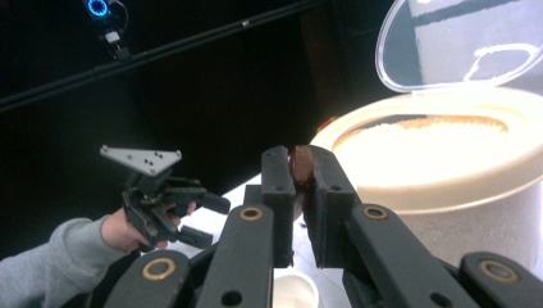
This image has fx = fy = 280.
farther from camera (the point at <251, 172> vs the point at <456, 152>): the point at <251, 172>
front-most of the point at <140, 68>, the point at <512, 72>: the point at <512, 72>
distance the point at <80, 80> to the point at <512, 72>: 114.6 cm
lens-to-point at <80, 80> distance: 95.9 cm
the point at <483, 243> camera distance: 19.4 cm
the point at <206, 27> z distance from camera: 114.8 cm
